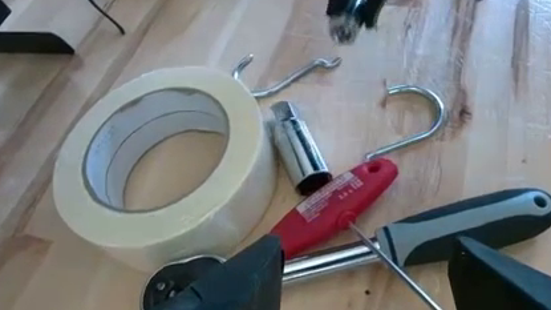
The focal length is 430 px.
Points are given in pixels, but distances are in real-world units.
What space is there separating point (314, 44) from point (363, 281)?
174 mm

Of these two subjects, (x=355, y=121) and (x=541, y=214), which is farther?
(x=355, y=121)

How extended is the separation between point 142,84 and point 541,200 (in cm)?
22.0

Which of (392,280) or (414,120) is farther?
(414,120)

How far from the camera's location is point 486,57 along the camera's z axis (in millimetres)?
262

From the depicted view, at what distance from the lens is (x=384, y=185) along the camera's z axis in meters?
0.21

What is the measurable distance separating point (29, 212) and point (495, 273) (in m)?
0.28

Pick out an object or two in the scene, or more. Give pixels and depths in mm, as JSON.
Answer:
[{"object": "tape roll", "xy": [159, 158], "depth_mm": 277}, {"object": "dark-handled screwdriver", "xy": [470, 222], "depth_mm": 183}, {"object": "red tag", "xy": [332, 201], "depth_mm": 211}]

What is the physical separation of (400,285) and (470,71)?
14.5cm

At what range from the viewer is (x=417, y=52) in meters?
0.28

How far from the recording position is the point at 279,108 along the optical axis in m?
0.26

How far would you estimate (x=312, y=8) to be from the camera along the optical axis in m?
0.33

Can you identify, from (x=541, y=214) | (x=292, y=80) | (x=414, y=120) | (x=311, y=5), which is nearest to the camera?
(x=541, y=214)

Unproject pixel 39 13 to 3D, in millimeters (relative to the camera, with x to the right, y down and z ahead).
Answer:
(-210, -125, 412)

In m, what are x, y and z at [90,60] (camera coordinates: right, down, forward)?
(-0.143, -0.073, 0.353)

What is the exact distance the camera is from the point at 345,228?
0.21 meters

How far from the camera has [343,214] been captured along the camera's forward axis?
20.5 cm

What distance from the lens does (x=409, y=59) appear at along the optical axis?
0.28 m
